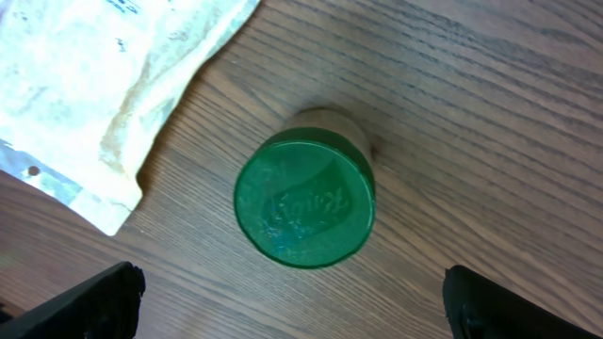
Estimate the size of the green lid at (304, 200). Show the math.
Physical size ≈ 6.7 cm
Edges: (304, 127), (304, 267)
Size in pixels = 267 − 127 = 140 px
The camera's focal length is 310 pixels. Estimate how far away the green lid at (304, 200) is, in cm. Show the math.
Distance = focal length × physical size ÷ size in pixels = 310 × 6.7 ÷ 140 = 14.8 cm
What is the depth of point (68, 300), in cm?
6.8
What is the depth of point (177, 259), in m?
0.273
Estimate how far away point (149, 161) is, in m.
0.245
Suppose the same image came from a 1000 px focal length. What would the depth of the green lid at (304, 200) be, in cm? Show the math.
Distance = focal length × physical size ÷ size in pixels = 1000 × 6.7 ÷ 140 = 47.9 cm
